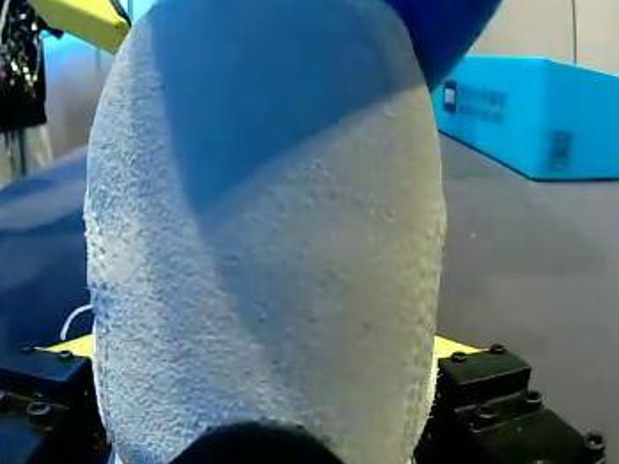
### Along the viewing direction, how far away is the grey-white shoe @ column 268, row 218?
5.4 cm

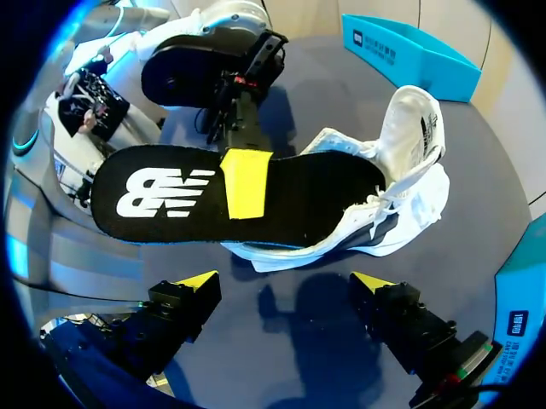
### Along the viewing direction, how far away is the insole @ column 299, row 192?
12.6 cm

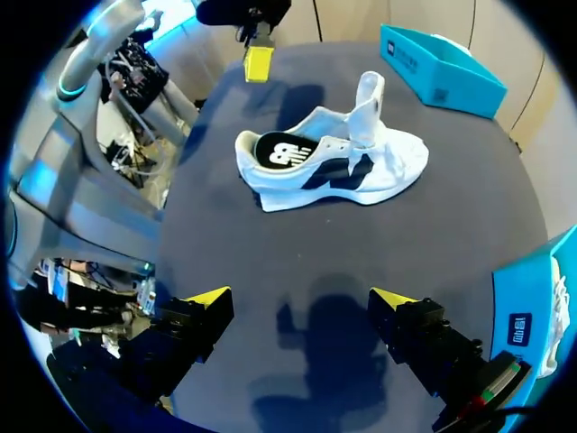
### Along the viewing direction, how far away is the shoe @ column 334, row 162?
20.2 cm

